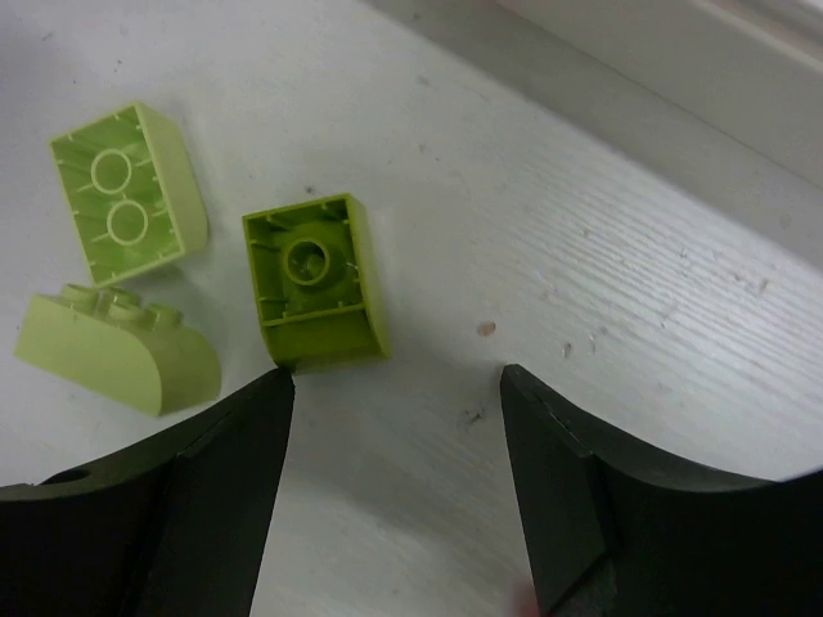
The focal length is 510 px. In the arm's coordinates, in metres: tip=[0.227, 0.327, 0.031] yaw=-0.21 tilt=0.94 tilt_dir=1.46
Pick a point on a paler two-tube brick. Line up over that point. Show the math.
Paler two-tube brick: at (129, 193)
Where the gripper would land: (400, 375)
Error right in the picture ≈ -0.076 m
Error up in the picture ≈ 0.055 m
Picture right, in the arm's axes = (cos(yaw), sin(yaw)) = (cos(-0.21), sin(-0.21)) = (0.978, -0.208)
Picture up, in the arm's axes = (-sin(yaw), cos(yaw)) = (0.208, 0.978)
Move = error right * picture right + error up * picture up = -0.076 * (0.978, -0.208) + 0.055 * (0.208, 0.978) = (-0.063, 0.070) m
New position = tip + move = (0.227, 0.327) + (-0.063, 0.070) = (0.164, 0.397) m
Length of the move = sqrt((-0.063)^2 + 0.070^2) = 0.094 m
Lined up to begin with (within 0.02 m)? 0.094 >= 0.02, so no
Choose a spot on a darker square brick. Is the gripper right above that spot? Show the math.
Darker square brick: at (315, 277)
Where the gripper would land: (400, 375)
Error right in the picture ≈ -0.020 m
Error up in the picture ≈ 0.030 m
Picture right, in the arm's axes = (cos(yaw), sin(yaw)) = (cos(-0.21), sin(-0.21)) = (0.978, -0.208)
Picture up, in the arm's axes = (-sin(yaw), cos(yaw)) = (0.208, 0.978)
Move = error right * picture right + error up * picture up = -0.020 * (0.978, -0.208) + 0.030 * (0.208, 0.978) = (-0.013, 0.033) m
New position = tip + move = (0.227, 0.327) + (-0.013, 0.033) = (0.214, 0.360) m
Length of the move = sqrt((-0.013)^2 + 0.033^2) = 0.035 m
Lined up (within 0.02 m)? 0.035 >= 0.02, so no
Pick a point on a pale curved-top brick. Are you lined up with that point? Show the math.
Pale curved-top brick: at (122, 350)
Where the gripper would land: (400, 375)
Error right in the picture ≈ -0.070 m
Error up in the picture ≈ 0.010 m
Picture right, in the arm's axes = (cos(yaw), sin(yaw)) = (cos(-0.21), sin(-0.21)) = (0.978, -0.208)
Picture up, in the arm's axes = (-sin(yaw), cos(yaw)) = (0.208, 0.978)
Move = error right * picture right + error up * picture up = -0.070 * (0.978, -0.208) + 0.010 * (0.208, 0.978) = (-0.066, 0.024) m
New position = tip + move = (0.227, 0.327) + (-0.066, 0.024) = (0.161, 0.351) m
Length of the move = sqrt((-0.066)^2 + 0.024^2) = 0.070 m
Lined up (within 0.02 m)? 0.070 >= 0.02, so no
